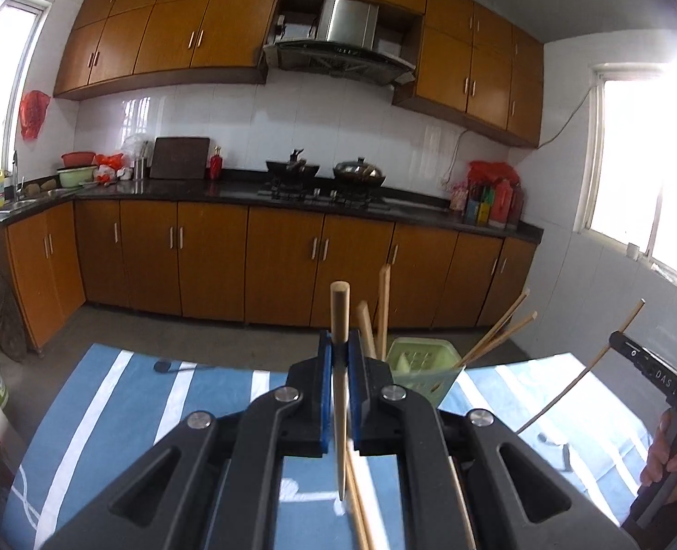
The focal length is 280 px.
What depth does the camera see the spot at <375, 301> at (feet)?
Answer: 5.4ft
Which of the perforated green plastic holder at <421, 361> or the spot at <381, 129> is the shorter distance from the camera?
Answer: the perforated green plastic holder at <421, 361>
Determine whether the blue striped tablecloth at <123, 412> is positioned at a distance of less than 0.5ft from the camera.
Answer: no
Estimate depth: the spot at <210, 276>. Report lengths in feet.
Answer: 4.7ft
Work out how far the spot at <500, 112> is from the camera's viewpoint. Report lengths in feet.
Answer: 4.9ft
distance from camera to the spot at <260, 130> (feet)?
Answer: 5.5ft
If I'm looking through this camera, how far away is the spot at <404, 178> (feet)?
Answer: 6.5ft
